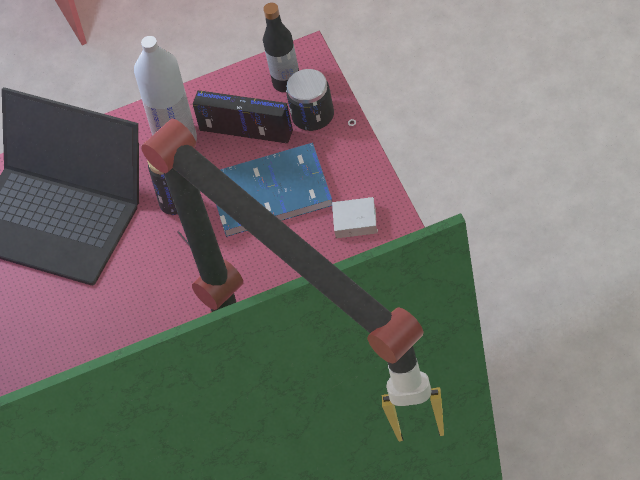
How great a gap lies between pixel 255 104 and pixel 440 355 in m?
0.65

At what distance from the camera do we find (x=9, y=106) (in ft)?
18.02

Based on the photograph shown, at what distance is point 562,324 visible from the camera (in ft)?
20.60

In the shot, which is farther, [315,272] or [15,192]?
[15,192]

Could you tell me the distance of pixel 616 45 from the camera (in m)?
6.74

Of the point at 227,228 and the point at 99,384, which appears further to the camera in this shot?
the point at 227,228

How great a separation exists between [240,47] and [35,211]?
150.2 cm

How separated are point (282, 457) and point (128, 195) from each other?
24.27 inches

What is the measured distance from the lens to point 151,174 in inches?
211.54

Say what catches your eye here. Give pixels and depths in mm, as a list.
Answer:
- laptop [65,185]: 5532 mm
- jar [309,100]: 5469 mm

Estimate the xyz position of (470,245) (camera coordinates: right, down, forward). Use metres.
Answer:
(0.355, 0.013, 6.442)

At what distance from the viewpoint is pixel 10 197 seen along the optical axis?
5532 mm

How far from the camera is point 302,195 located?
542.8cm

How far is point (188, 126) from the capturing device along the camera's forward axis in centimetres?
551.1

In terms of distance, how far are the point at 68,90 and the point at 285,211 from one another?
1.61 m

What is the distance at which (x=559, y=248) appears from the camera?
6.41 meters

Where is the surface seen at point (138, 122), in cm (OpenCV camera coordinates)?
(-37.3, -24.2, 562.0)

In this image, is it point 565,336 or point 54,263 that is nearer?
point 54,263
